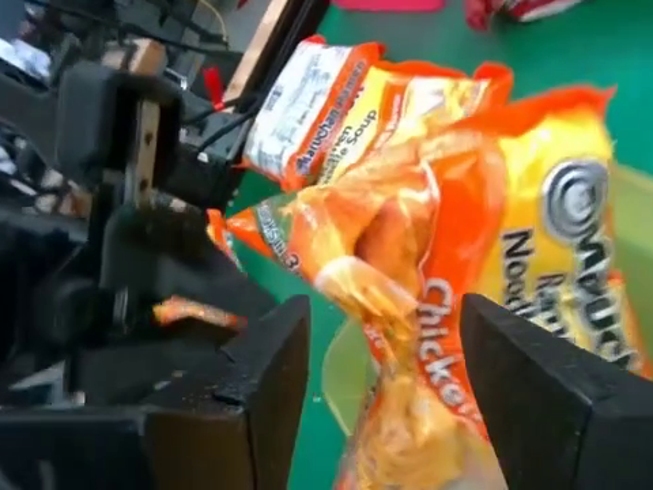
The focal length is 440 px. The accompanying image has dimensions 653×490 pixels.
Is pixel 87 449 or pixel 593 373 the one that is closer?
pixel 87 449

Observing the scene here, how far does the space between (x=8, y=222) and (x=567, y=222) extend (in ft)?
0.645

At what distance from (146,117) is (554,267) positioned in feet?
0.533

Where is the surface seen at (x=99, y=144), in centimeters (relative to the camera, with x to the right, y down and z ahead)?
(-8.3, -3.7, 16.6)

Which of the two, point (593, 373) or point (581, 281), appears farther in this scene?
point (581, 281)

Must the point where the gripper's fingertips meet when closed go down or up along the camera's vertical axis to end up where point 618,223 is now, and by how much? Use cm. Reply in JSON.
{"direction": "up", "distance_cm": 2.7}

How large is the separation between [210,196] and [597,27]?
366 millimetres

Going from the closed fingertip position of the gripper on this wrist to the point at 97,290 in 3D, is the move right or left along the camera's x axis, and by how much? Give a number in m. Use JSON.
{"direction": "left", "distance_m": 0.109}

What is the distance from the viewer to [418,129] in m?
0.243

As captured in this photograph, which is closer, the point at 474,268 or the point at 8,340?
the point at 474,268

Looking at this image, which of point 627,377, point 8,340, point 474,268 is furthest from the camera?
point 8,340

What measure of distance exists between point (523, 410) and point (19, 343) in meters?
0.181

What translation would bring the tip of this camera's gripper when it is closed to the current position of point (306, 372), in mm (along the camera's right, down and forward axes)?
(-22, 11, -9)

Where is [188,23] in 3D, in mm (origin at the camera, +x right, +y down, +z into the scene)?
(-1206, -1941, 3923)

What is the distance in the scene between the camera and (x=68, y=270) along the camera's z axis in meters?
0.180

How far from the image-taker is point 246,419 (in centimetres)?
6.1

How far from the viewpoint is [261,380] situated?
0.220 feet

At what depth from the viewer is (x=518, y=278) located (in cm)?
12.2

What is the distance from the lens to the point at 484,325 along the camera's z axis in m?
0.086

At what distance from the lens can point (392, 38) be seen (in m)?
0.352

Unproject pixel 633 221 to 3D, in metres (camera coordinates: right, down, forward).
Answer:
(0.126, -0.010, 0.172)

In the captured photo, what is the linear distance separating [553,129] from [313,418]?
220 mm

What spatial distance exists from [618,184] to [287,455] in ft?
0.582

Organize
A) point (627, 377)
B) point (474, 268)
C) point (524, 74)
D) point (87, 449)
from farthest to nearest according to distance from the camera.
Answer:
point (524, 74)
point (474, 268)
point (627, 377)
point (87, 449)

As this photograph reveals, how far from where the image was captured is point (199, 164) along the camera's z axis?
45.8cm

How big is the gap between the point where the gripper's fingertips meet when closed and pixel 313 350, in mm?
195

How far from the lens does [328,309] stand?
11.75 inches
